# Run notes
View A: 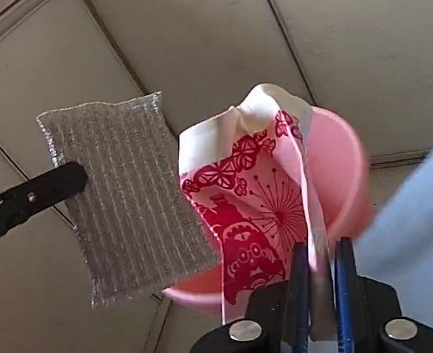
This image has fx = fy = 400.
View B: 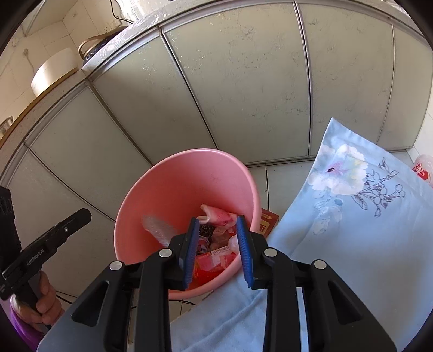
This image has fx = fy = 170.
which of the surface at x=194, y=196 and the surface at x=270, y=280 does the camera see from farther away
the surface at x=194, y=196
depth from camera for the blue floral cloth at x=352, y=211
~130 millimetres
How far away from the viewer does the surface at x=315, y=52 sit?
~328 millimetres
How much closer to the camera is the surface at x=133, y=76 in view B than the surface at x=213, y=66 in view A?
352 millimetres
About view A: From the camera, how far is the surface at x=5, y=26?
~623 millimetres
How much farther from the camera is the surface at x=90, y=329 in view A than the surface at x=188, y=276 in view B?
656 millimetres
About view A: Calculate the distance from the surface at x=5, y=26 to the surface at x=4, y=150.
~218 millimetres
